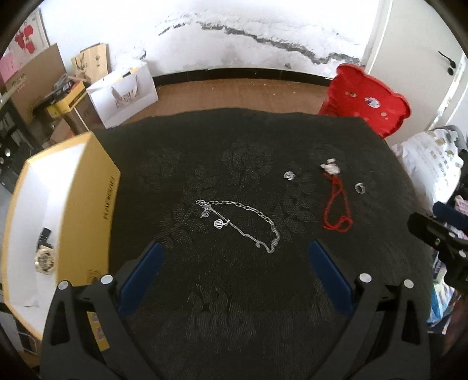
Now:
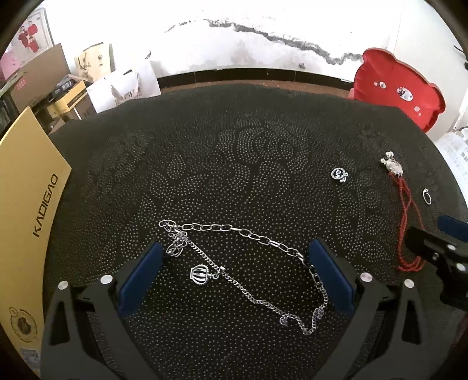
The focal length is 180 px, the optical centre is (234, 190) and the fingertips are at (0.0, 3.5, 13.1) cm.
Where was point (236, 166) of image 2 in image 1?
[233, 172]
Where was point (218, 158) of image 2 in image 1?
[223, 168]
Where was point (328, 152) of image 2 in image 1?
[284, 162]
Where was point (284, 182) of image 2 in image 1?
[257, 180]
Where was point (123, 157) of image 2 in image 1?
[164, 165]
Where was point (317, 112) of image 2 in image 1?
[283, 133]
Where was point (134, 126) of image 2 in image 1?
[165, 143]
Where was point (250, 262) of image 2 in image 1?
[241, 217]
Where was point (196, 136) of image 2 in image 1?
[209, 154]
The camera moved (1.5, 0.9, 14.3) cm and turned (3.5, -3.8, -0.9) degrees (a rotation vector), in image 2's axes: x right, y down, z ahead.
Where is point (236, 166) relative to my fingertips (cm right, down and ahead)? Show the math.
Same point in image 1: (233, 172)
Lens distortion: small
Corrected for the turn = (233, 172) rotated by (-3.5, 3.8, 0.9) degrees = (245, 183)
Disparity in y = 183 - 166 = 17 px
Pixels from centre = 183 - 190 = -7 px
Depth = (focal length · move down - pixels from centre · move ahead) / disparity = (180 · 0.9 - (-7) · 14.3) / 17 = (162 - (-100.1)) / 17 = 262.1 / 17 = 15.4 cm
Right of the camera = (x - centre x) · depth / focal length = (236 - 234) · 15.4 / 180 = 0.2 cm
Down from the camera = (y - centre y) · depth / focal length = (166 - 190) · 15.4 / 180 = -2.1 cm
Offset = (right, down, depth) - fingertips = (0.2, -2.1, 15.4) - (0.0, 3.5, 13.1) = (0.2, -5.6, 2.3) cm
Would closing now pinch that exact spot? no
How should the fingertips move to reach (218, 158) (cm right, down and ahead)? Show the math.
Same point in image 1: (223, 168)
Lens distortion: small
Corrected for the turn = (223, 168) rotated by (-3.5, 3.8, 0.9) degrees = (235, 179)
Disparity in y = 179 - 158 = 21 px
Pixels from centre = 179 - 190 = -11 px
Depth = (focal length · move down - pixels from centre · move ahead) / disparity = (180 · 0.9 - (-11) · 14.3) / 21 = (162 - (-157.3)) / 21 = 319.3 / 21 = 15.2 cm
Right of the camera = (x - centre x) · depth / focal length = (218 - 234) · 15.2 / 180 = -1.4 cm
Down from the camera = (y - centre y) · depth / focal length = (158 - 190) · 15.2 / 180 = -2.7 cm
Offset = (right, down, depth) - fingertips = (-1.4, -2.7, 15.2) - (0.0, 3.5, 13.1) = (-1.4, -6.2, 2.1) cm
Would closing now pinch that exact spot? no
